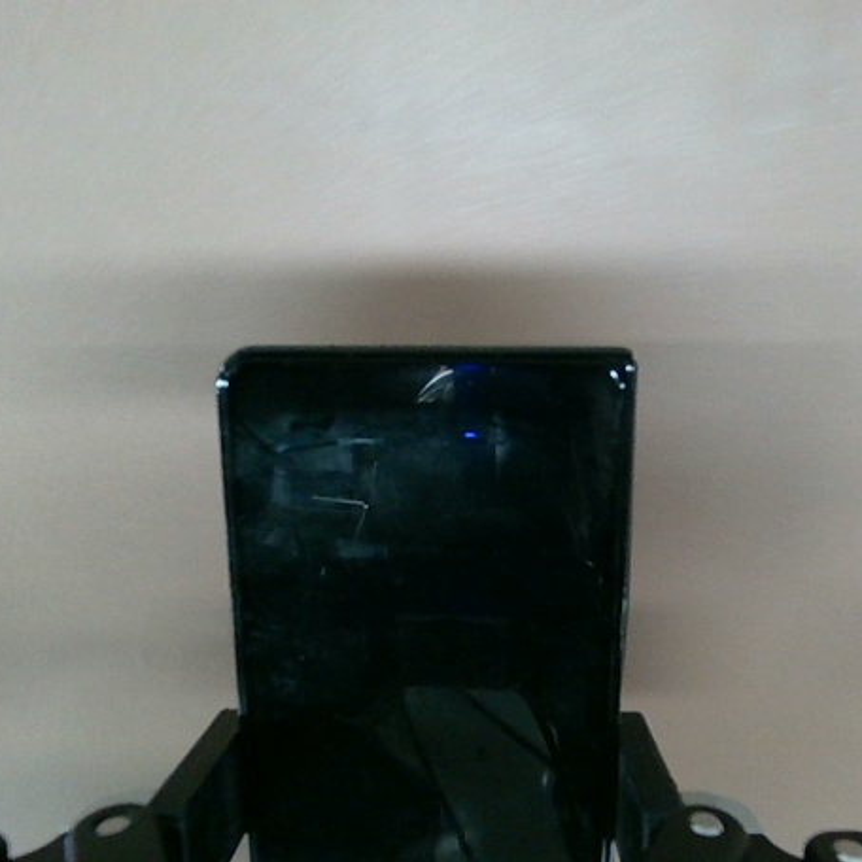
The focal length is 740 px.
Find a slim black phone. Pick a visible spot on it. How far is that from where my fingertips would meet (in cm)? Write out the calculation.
Where the fingertips would meet: pixel (430, 738), depth ≈ 16.4 cm
Slim black phone: pixel (430, 499), depth ≈ 12.1 cm
Forward = object depth - fingertip depth = 12.1 - 16.4 = -4.3 cm
Right of the fingertips ≈ 0.3 cm
Down from the fingertips ≈ -5.6 cm
Distance = √(forward² + right² + down²) = √((-4.3)² + 0.3² + (-5.6)²) = 7.1 cm
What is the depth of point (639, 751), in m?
0.133
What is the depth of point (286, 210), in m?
0.160
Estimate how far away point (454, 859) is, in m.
0.132
